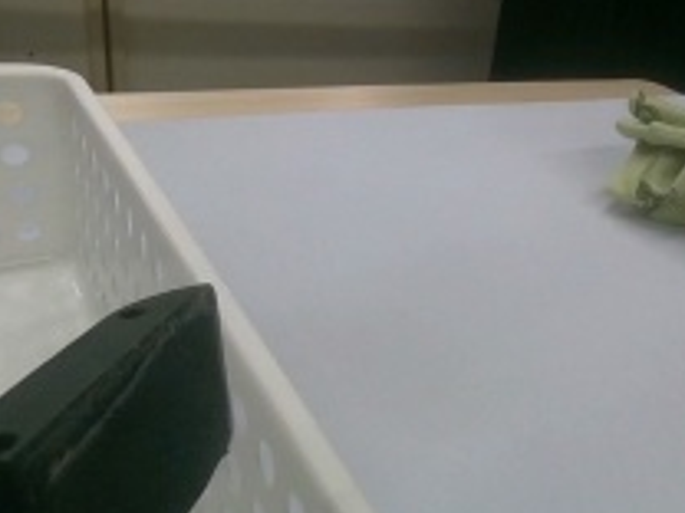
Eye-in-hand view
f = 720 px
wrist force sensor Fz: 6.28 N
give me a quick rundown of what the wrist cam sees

A white plastic basket with holes in its sides fills the left, with a dark gripper finger in front of it. The rest is mostly a pale grey-blue surface with a light wood-coloured edge at the back. A bundle of pale green stalk-like things is partly cut off at the right.

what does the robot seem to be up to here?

Probably a pick-and-place task

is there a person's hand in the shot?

No

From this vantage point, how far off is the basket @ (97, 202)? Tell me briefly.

24.7 cm or so.

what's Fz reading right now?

6.28 N

